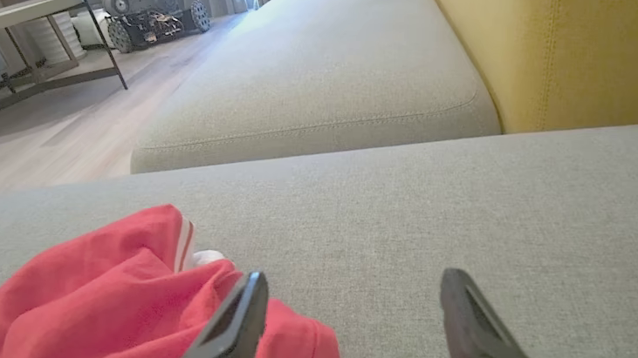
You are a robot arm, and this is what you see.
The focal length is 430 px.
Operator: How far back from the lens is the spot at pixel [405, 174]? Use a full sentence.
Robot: From where the picture was taken, the spot at pixel [405, 174] is about 362mm away.
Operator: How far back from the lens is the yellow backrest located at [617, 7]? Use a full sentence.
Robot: From where the picture was taken, the yellow backrest located at [617, 7] is about 448mm away.
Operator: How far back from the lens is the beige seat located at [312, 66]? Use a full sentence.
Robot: From where the picture was taken, the beige seat located at [312, 66] is about 742mm away.
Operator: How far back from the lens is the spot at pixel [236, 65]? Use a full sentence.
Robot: From where the picture was taken, the spot at pixel [236, 65] is about 830mm away.
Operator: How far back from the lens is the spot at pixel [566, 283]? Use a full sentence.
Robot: From where the picture was taken, the spot at pixel [566, 283] is about 222mm away.
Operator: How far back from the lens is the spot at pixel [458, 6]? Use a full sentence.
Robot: From where the picture was taken, the spot at pixel [458, 6] is about 941mm away.
